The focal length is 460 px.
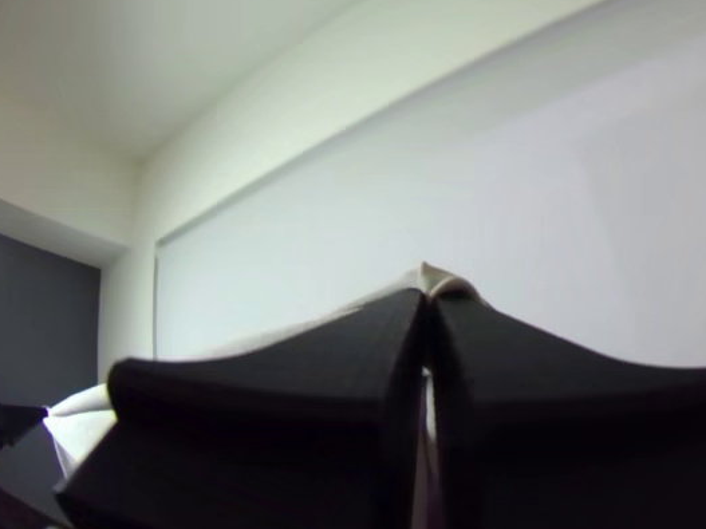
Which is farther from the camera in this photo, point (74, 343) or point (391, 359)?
point (74, 343)

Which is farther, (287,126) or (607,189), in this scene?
(287,126)

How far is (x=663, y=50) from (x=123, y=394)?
817mm

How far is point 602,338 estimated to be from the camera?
1.899 ft

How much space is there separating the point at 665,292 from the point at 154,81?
150.3 cm

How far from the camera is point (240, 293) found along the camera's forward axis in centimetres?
110.6

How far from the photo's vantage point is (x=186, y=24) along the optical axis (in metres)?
1.148

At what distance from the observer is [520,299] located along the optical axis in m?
0.670

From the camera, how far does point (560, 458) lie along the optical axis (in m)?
0.040

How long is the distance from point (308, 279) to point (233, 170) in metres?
0.469

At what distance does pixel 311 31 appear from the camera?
3.869 ft

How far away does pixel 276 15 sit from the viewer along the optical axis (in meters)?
1.132

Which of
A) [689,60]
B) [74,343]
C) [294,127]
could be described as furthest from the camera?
[74,343]

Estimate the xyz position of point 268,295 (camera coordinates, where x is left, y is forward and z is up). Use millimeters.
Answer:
(192, 1038, -73)

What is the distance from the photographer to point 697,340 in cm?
48.9

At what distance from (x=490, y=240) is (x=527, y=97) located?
262 millimetres

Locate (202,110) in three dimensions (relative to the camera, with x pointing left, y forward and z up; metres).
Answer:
(0.534, 1.474, 0.506)

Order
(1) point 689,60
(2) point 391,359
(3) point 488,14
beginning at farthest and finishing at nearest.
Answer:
(3) point 488,14 → (1) point 689,60 → (2) point 391,359

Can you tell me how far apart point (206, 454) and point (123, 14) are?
4.744 feet

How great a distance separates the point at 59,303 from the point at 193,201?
893 mm

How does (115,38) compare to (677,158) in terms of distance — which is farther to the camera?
(115,38)

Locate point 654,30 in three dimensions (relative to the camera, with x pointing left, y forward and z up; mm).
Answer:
(-500, 574, 380)

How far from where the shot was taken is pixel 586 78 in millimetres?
650
